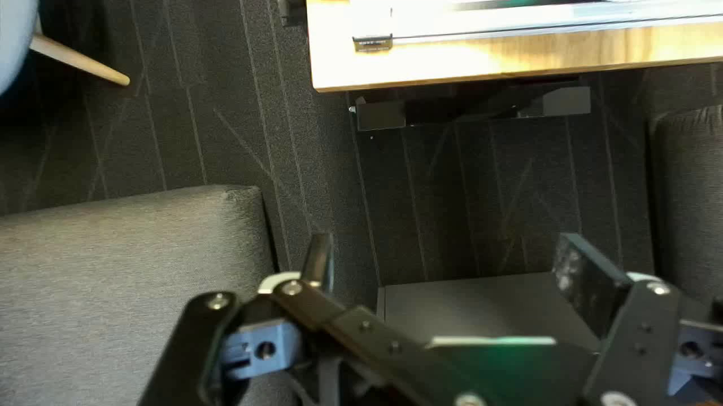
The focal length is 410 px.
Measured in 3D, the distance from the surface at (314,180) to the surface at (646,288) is 1168 millimeters.
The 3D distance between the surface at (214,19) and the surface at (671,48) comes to 1180 millimeters.
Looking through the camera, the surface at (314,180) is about 1256 millimeters away.
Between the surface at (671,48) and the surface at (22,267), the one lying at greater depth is the surface at (22,267).
